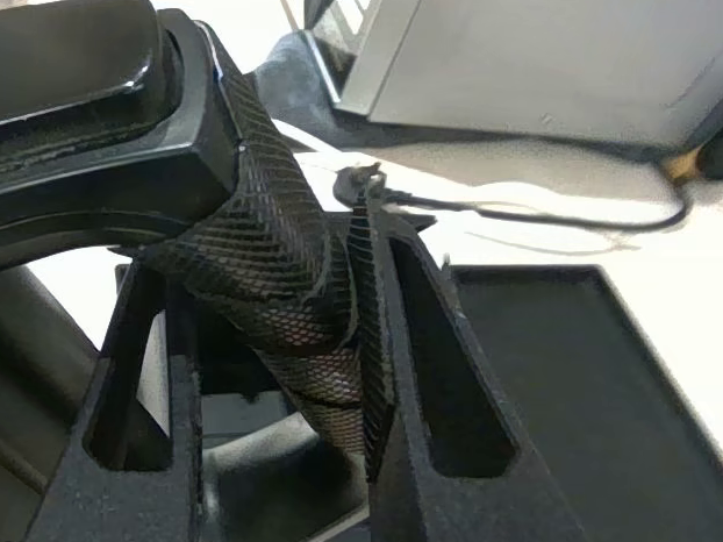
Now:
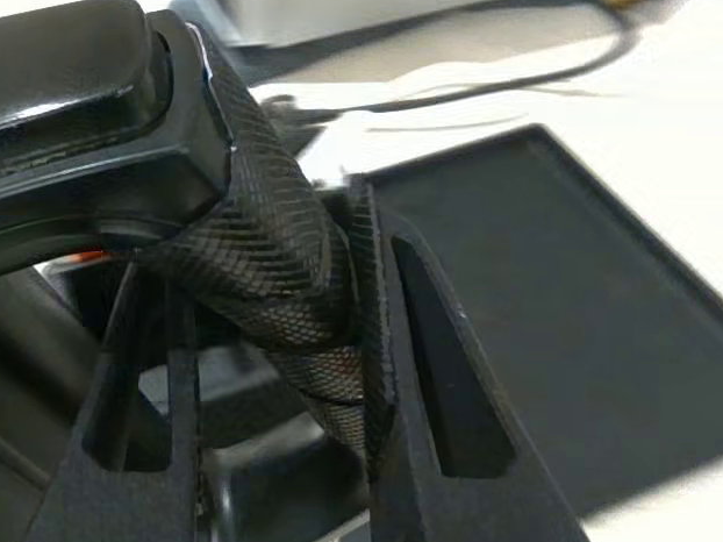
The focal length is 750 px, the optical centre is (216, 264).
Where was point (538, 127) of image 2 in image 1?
[596, 268]
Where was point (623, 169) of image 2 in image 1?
[662, 330]
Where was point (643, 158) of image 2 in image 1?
[681, 326]
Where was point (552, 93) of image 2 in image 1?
[611, 241]
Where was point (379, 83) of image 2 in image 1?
[460, 184]
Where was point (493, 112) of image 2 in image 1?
[559, 244]
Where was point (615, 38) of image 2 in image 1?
[671, 208]
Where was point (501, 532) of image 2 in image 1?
on the gripper
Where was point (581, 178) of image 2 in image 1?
[627, 328]
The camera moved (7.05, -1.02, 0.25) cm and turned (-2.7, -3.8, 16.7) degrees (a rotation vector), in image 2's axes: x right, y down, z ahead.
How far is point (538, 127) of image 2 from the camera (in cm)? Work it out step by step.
Match in image 1: (596, 268)
Lens distortion: small
Corrected for the turn = (596, 268) rotated by (2.7, 3.8, -16.7) degrees = (641, 111)
Shift in x = 641 - 538 = 103 px
Pixels from centre = 641 - 216 = 425 px
Depth = (focal length * move right - pixels from centre * move ahead) / shift = (750 * 7.05 - 425 * 0.25) / 103 = (5287.5 - 106.25) / 103 = 5181.25 / 103 = 50.3 cm
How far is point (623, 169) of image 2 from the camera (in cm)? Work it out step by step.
Match in image 1: (662, 330)
Lens distortion: small
Corrected for the turn = (662, 330) rotated by (2.7, 3.8, -16.7) degrees = (727, 153)
Shift in x = 727 - 623 = 104 px
Pixels from centre = 727 - 216 = 511 px
Depth = (focal length * move right - pixels from centre * move ahead) / shift = (750 * 7.05 - 511 * 0.25) / 104 = (5287.5 - 127.75) / 104 = 5159.75 / 104 = 49.6 cm
